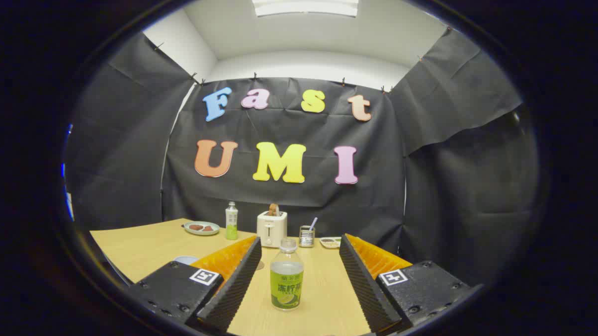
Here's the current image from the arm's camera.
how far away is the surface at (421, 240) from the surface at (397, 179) Measured point to point, the surface at (397, 179) and the surface at (421, 240) are 48.3 centimetres apart.
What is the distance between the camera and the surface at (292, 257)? The camera sees the surface at (292, 257) at a depth of 21.4 centimetres.
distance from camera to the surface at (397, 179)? The depth of the surface at (397, 179) is 88.6 centimetres.
